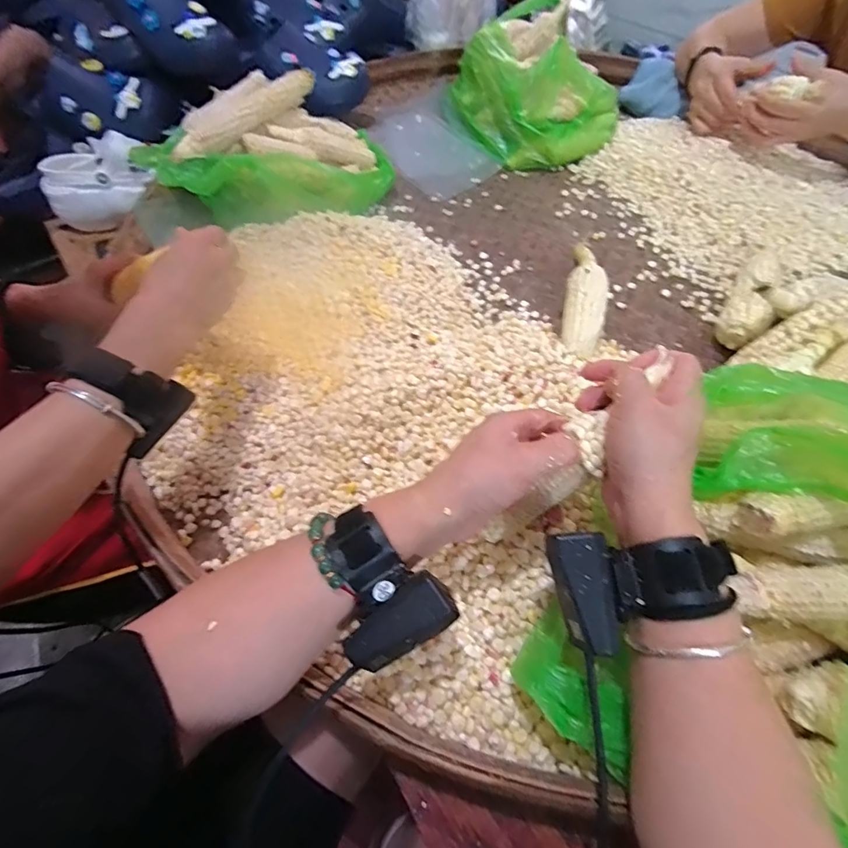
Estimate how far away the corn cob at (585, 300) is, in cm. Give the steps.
Edge pixels: (591, 250), (574, 354)
True size ≈ 12.9 cm
Size in the image = sqrt((591 - 574)^2 + (354 - 250)^2) = 105 px
Focal length ≈ 460 px
Depth = focal length * true size / size in the image = 460 * 12.9 / 105 = 56.5 cm
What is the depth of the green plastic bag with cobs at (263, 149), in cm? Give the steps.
Edge pixels: (132, 163), (364, 136)
True size ≈ 36.2 cm
Size in the image = sqrt((364 - 132)^2 + (163 - 136)^2) = 234 px
Depth = focal length * true size / size in the image = 460 * 36.2 / 234 = 71.2 cm
